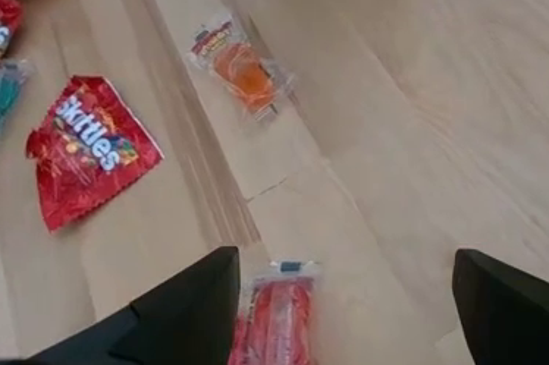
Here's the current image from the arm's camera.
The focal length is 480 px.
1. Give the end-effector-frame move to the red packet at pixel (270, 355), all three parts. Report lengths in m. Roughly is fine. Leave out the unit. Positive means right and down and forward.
-0.02, +0.08, +0.06
